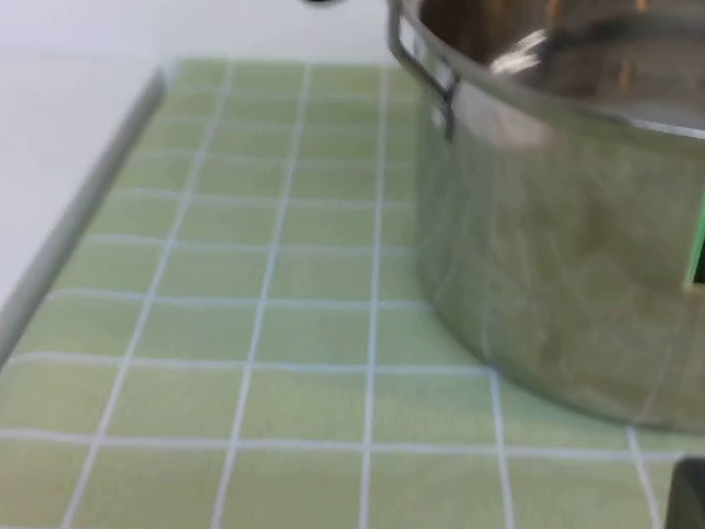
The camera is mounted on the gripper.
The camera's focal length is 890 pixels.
What depth would a depth sensor at the camera report for the spot at pixel (x=216, y=108)?
1. 92.2 cm
2. 53.5 cm
3. 158.9 cm
-> 2.
How far into the scene is the spot at pixel (x=512, y=354), counting from the camera?
1. 33.1 cm
2. 247.7 cm
3. 64.7 cm
4. 126.6 cm
-> 1.
The spot at pixel (x=61, y=442): more than 60 cm from the lens or not?
1. No
2. Yes
-> 1.
